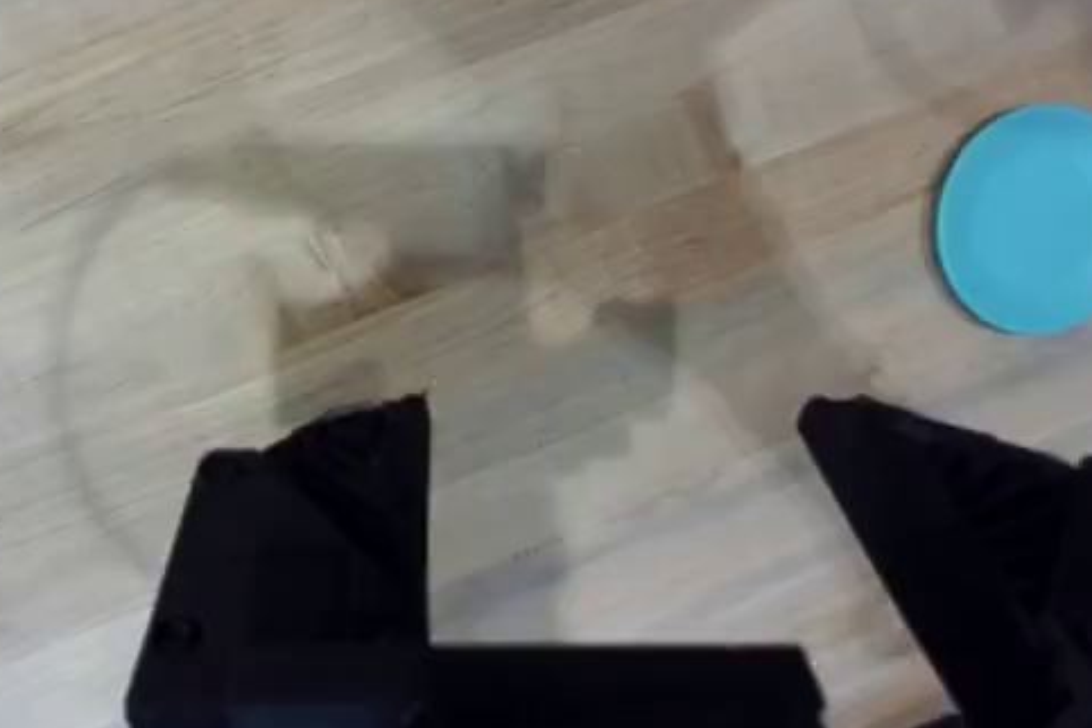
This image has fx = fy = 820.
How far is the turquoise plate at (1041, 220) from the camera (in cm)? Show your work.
Actual size: about 11.4 cm
Edge pixels: (1037, 105), (1037, 333)
Size in the image = 333 - 105 = 228 px
Depth = focal length * actual size / size in the image = 820 * 11.4 / 228 = 41.0 cm
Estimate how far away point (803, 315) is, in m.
0.411
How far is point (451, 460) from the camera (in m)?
0.399
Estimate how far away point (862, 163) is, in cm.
40.6
